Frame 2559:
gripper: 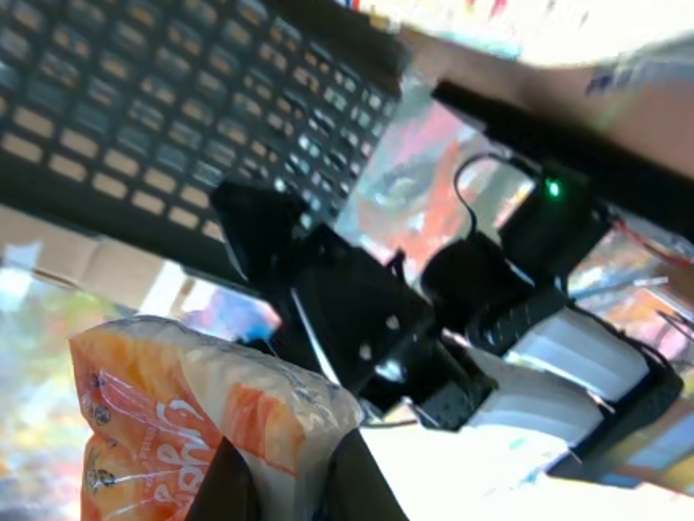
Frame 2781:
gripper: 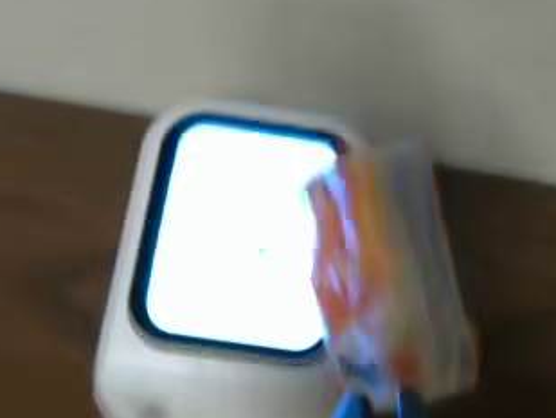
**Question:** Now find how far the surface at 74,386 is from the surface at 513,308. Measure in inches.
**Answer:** 8.3 in.

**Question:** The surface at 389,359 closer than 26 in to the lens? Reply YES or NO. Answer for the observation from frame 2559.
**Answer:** YES.

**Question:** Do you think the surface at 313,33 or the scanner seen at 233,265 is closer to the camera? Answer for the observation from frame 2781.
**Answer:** The scanner seen at 233,265.

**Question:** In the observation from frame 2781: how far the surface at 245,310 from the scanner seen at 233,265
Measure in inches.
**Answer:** 0.7 in.

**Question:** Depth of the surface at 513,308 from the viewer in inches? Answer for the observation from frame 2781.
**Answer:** 11.2 in.

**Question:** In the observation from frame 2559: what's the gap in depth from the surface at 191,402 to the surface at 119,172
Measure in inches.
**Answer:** 13.2 in.

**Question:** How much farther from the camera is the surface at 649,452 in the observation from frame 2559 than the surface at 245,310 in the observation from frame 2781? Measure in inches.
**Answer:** 57.9 in.

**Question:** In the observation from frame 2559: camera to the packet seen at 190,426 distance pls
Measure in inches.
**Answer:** 3.5 in.

